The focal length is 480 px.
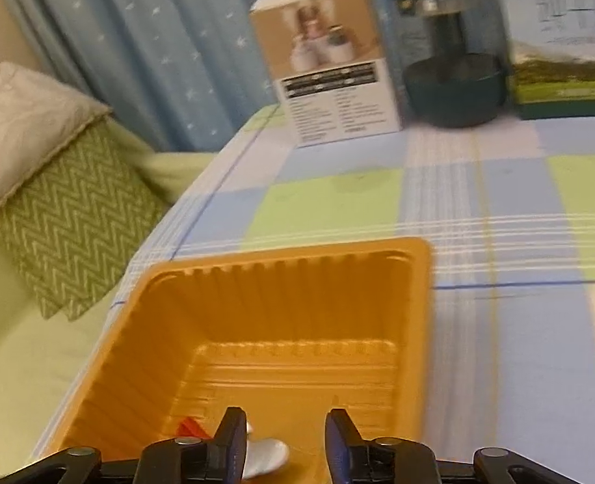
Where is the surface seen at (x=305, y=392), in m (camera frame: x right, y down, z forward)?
(0.006, 0.098, 0.308)

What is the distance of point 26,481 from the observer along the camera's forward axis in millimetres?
70

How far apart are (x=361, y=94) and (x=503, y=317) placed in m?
0.331

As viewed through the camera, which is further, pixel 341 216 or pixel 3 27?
pixel 3 27

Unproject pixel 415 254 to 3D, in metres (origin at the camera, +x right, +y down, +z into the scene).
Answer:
(0.070, 0.007, 0.286)

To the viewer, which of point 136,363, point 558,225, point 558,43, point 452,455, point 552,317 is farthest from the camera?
point 558,43

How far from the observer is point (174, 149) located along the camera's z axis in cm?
145.0

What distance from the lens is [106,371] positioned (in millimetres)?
295

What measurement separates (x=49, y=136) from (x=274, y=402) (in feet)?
3.321

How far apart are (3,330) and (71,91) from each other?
65.9cm

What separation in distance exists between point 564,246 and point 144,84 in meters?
1.269

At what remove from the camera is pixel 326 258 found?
310 millimetres

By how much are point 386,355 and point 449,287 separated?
73 millimetres

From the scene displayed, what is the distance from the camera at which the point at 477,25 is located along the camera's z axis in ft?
1.581

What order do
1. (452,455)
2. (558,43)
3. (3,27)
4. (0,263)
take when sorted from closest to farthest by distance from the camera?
(452,455) → (558,43) → (0,263) → (3,27)

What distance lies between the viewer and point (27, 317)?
3.821 feet

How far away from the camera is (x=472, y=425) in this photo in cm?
25.2

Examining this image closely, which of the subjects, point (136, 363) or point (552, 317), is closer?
point (552, 317)

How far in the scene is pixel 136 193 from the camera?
1197 millimetres

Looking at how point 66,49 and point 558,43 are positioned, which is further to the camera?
point 66,49

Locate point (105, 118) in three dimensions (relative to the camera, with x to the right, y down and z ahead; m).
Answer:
(-0.505, -0.341, 1.200)

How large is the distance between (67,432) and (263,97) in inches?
37.66

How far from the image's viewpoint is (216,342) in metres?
0.369
